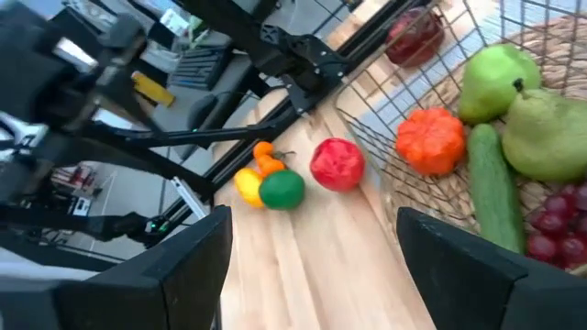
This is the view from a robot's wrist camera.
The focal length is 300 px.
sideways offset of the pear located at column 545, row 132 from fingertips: right by 205 mm
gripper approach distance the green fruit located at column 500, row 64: 231 mm
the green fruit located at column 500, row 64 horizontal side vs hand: right
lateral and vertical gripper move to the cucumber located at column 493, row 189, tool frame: right by 185 mm, then down by 63 mm
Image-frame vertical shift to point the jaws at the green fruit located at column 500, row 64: up
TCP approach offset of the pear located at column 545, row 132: 148 mm
